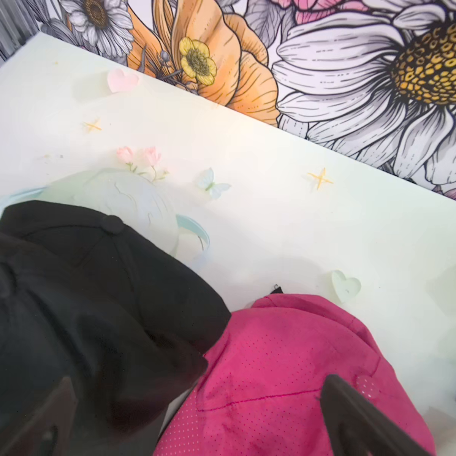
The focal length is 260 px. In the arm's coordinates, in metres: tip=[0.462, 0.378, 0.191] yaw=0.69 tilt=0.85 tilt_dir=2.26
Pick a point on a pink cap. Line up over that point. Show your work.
Pink cap: at (250, 410)
Spot straight below the gripper: (198, 362)
Gap right in the picture ≈ 0.039 m
Gap up in the picture ≈ -0.028 m
Picture right, in the arm's axes = (cos(yaw), sin(yaw)) = (cos(0.69), sin(0.69)) = (0.771, 0.637)
Picture up, in the arm's axes = (-sin(yaw), cos(yaw)) = (-0.637, 0.771)
Move = gap right × picture right + gap up × picture up = 0.039 × (0.771, 0.637) + (-0.028) × (-0.637, 0.771) = (0.048, 0.003) m
Goal = tip + move = (0.462, 0.378) + (0.048, 0.003) = (0.510, 0.381) m
Length of the move = √(0.048² + 0.003²) = 0.048 m
Lined up already (within 0.02 m)? 0.048 ≥ 0.02, so no
